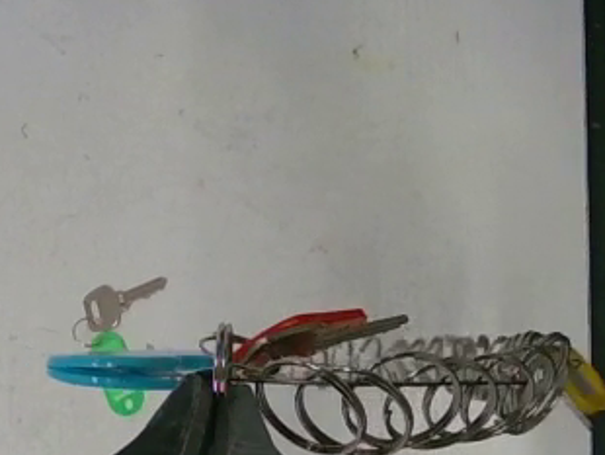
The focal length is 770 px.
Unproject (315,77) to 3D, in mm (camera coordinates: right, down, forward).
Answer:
(6, -77, 412)

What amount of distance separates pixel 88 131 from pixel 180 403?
35.5cm

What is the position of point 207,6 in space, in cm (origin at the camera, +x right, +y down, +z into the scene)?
(-5.4, -12.3, 44.1)

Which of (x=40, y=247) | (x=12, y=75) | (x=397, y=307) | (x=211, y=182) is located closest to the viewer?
(x=397, y=307)

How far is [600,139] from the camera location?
0.36m

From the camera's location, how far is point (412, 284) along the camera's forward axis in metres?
0.37

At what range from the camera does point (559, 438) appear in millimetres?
340

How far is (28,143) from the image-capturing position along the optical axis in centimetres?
46.5

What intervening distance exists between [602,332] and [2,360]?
1.074 ft

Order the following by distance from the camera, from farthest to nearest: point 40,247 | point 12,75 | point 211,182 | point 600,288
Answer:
point 12,75 → point 40,247 → point 211,182 → point 600,288

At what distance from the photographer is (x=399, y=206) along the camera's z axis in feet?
1.26

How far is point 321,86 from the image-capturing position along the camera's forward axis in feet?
1.34

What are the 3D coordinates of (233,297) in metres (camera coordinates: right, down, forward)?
(-0.037, 0.037, 0.402)

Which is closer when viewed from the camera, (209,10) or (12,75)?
(209,10)

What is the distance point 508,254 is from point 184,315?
16.9cm

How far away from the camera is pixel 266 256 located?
15.78 inches

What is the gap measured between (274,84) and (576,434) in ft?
0.75

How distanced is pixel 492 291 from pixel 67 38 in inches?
11.56

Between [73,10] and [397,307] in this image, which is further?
[73,10]

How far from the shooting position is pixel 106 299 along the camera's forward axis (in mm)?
426

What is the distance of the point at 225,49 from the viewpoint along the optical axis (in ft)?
1.42

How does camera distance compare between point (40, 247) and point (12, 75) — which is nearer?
point (40, 247)

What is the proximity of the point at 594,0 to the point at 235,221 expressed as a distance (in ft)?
0.66
